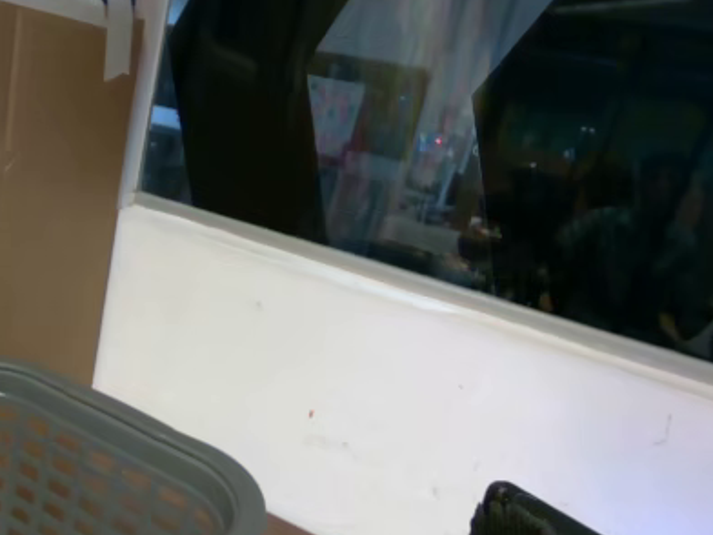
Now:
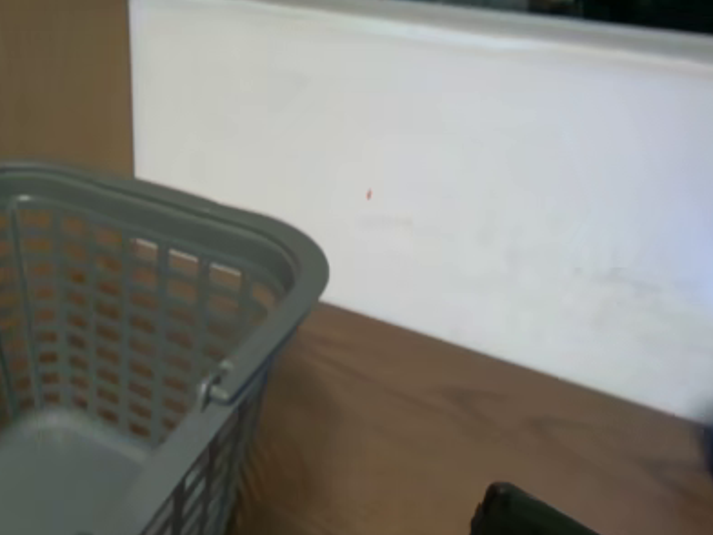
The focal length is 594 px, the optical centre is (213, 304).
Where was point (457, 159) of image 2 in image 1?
[390, 394]
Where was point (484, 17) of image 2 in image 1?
[416, 281]
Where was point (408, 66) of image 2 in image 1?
[352, 309]
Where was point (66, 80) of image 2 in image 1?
[50, 275]
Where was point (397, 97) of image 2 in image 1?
[341, 333]
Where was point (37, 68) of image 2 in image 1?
[27, 263]
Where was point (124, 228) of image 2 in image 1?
[85, 437]
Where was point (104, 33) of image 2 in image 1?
[92, 238]
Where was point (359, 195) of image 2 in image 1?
[301, 412]
